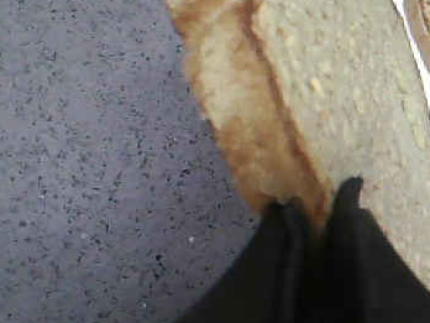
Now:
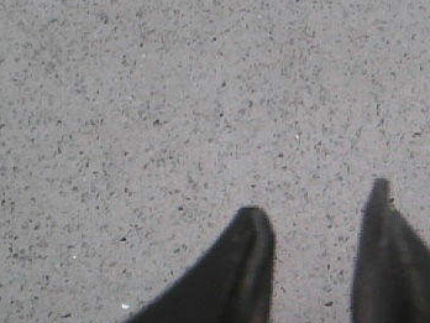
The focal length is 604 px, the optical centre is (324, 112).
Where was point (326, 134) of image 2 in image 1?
[79, 187]
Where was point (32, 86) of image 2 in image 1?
out of view
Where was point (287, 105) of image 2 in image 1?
[26, 157]
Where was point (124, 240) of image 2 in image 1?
out of view
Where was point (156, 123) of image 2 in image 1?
out of view
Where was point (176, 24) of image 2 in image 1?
out of view
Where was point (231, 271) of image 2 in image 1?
on the gripper
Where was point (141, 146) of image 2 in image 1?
out of view
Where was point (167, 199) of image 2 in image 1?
out of view
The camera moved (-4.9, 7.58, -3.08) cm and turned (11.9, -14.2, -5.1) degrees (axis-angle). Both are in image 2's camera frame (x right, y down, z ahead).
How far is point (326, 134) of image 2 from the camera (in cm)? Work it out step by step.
Match in image 1: (79, 187)
Lens distortion: small
Corrected for the turn = (79, 187) rotated by (-11.9, 14.2, 5.1) degrees = (223, 295)
Parallax in y = 295 - 134 = 161 px
Pixels from centre = 295 - 112 = 183 px
Depth = (focal length * move down - pixels from centre * move ahead) / parallax = (604 * 7.58 - 183 * (-3.08)) / 161 = (4578.32 - (-563.64)) / 161 = 5141.96 / 161 = 31.9 cm
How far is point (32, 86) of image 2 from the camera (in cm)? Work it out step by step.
Match in image 1: out of view, so can't triangulate
Depth ≈ 32.9 cm
